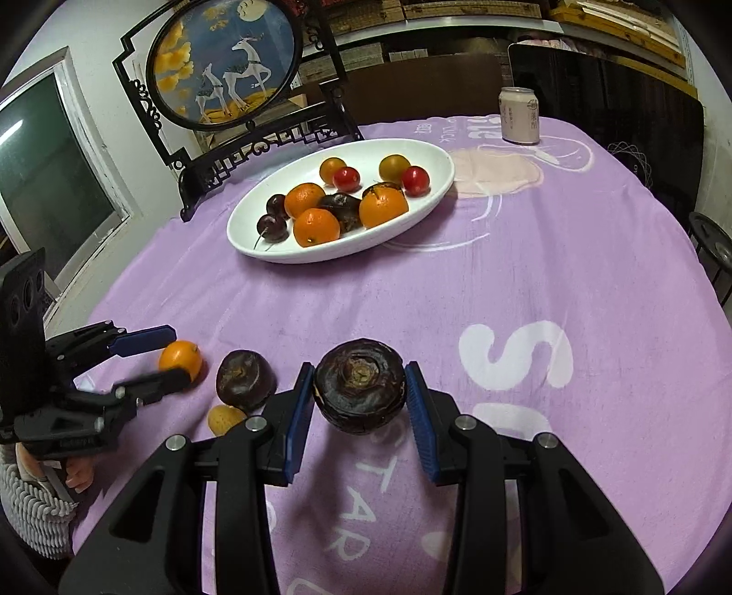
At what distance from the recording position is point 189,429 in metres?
0.16

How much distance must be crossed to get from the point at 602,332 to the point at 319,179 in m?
0.37

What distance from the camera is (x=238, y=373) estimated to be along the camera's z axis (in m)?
0.16

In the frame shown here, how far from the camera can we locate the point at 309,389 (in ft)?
0.35

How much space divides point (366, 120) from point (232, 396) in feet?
3.94

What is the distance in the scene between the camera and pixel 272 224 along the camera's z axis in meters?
0.26

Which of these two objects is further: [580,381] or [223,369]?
[223,369]

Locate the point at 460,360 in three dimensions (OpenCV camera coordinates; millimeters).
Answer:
(57, 36, 153)

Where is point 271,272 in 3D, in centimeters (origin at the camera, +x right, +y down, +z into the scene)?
(-8.5, -2.4, 25.3)

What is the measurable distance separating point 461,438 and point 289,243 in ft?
0.80

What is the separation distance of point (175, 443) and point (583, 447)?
0.568ft

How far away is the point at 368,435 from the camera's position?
13.8cm

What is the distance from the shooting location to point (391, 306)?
7.62 inches

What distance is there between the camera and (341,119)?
0.46 metres

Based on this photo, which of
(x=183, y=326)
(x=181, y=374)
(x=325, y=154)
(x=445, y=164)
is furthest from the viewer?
(x=325, y=154)

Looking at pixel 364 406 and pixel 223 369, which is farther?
pixel 223 369

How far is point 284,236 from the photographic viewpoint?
0.28 metres

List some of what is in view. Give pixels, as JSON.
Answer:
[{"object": "black-framed deer screen", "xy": [224, 59]}]
